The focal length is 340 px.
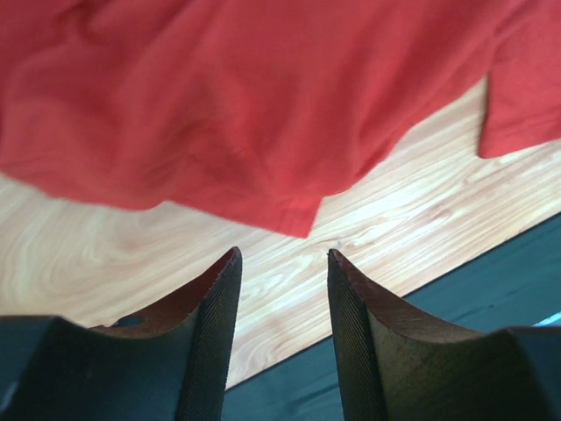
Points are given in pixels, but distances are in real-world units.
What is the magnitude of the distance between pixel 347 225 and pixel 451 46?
124 mm

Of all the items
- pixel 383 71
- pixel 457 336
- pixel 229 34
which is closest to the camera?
pixel 457 336

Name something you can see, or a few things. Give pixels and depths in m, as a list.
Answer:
- red t-shirt (245, 97): 0.183 m

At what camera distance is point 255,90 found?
0.182m

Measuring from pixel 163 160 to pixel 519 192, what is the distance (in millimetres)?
250

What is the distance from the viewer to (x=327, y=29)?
175 millimetres

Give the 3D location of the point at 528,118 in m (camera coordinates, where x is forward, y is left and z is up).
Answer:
(0.221, -0.158, 0.062)

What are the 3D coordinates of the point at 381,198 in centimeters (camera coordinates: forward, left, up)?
(23.3, -6.5, 1.0)

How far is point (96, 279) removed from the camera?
0.222 metres

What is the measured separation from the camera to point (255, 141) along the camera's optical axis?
195mm

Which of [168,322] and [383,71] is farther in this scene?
[383,71]

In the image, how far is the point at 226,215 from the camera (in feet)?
0.711

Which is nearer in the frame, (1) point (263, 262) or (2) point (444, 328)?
(2) point (444, 328)

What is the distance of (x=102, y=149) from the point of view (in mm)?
178

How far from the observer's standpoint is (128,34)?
0.160m

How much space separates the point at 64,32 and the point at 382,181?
7.52 inches

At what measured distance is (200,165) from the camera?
197mm

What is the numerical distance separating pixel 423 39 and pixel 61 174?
209mm
